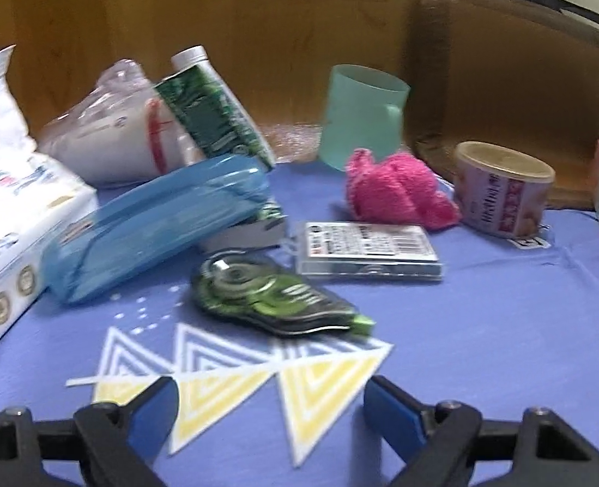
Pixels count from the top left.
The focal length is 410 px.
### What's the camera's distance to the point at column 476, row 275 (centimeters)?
23.6 centimeters

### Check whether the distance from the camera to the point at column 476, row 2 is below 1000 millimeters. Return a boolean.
true

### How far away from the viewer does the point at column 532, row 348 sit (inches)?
7.1 inches

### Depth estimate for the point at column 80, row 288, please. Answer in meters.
0.201 meters

